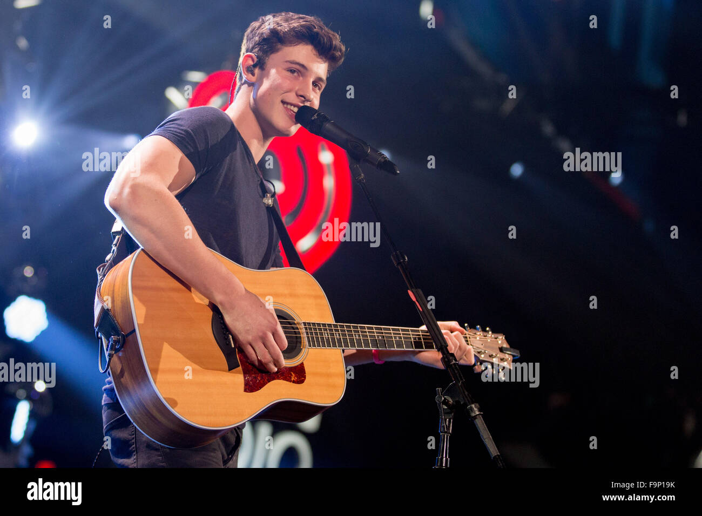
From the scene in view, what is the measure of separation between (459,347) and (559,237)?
3.84ft

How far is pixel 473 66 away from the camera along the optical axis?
3.39 m

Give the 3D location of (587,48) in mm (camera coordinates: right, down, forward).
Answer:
(1449, -1280, 3453)

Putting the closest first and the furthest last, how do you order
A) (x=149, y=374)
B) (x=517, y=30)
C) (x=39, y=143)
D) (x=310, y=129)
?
(x=149, y=374) → (x=310, y=129) → (x=39, y=143) → (x=517, y=30)

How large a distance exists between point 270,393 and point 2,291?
1645mm

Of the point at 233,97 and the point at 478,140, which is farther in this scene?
the point at 478,140

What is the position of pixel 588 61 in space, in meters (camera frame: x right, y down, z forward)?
(1.46, -1.20, 3.46)

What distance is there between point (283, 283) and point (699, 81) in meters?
2.94

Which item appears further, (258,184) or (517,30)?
(517,30)

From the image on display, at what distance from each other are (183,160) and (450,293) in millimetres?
1759

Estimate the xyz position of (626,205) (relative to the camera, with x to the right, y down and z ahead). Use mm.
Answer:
(1664, -315, 3408)

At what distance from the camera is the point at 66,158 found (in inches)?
114

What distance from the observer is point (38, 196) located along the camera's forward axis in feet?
9.43

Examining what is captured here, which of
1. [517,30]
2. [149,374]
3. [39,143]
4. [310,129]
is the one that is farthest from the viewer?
[517,30]

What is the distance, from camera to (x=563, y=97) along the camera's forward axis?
11.3 feet

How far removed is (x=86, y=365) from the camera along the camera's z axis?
9.30 feet

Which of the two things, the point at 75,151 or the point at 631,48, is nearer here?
the point at 75,151

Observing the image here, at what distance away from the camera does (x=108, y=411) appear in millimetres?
2037

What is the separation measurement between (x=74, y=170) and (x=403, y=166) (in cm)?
177

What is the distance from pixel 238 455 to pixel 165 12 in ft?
7.63

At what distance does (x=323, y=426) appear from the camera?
120 inches

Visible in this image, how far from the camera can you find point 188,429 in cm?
187

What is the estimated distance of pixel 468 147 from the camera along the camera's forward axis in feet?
11.1
